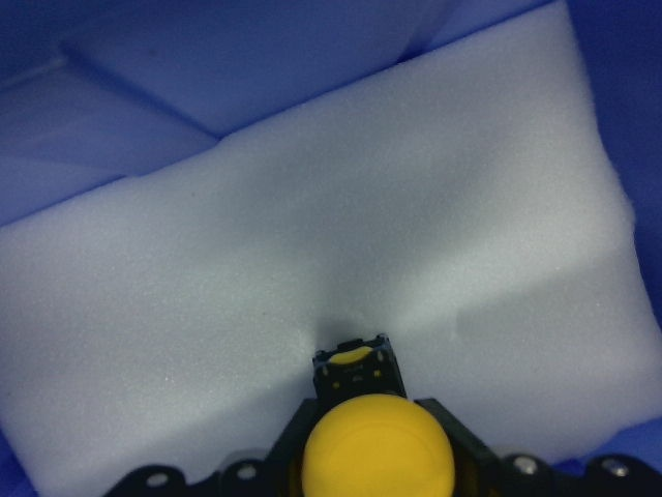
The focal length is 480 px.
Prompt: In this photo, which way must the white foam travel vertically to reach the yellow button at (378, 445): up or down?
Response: Down

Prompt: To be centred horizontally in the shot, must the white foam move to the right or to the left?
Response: Left

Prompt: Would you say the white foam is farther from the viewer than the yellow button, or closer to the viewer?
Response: Farther

